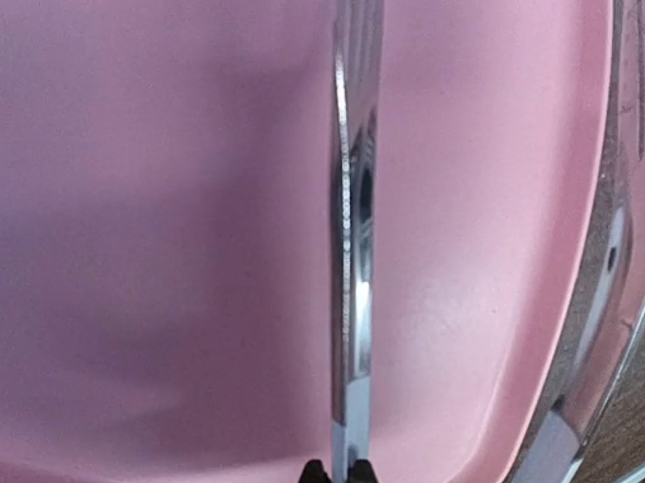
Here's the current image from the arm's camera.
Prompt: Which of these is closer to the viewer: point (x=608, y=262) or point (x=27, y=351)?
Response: point (x=27, y=351)

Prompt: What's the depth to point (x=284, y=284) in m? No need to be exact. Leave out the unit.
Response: 0.11

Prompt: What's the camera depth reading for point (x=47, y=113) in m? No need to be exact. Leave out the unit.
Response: 0.09

